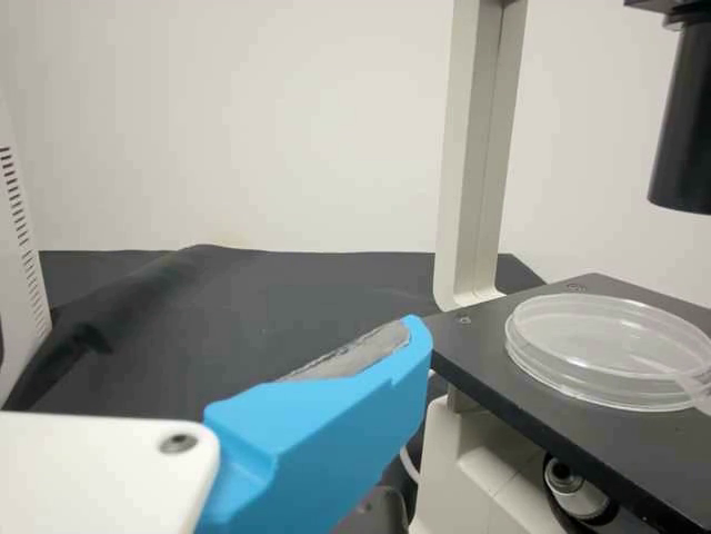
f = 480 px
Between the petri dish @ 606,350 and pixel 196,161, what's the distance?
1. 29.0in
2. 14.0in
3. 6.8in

1

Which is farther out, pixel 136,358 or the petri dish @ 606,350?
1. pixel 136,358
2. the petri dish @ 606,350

1

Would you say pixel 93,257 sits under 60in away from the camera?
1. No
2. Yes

2

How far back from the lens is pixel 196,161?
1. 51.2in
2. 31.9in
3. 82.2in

2

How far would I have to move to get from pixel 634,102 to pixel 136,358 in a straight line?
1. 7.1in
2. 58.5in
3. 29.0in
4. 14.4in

3

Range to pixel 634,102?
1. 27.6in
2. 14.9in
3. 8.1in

1

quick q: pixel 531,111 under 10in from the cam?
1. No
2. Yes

1

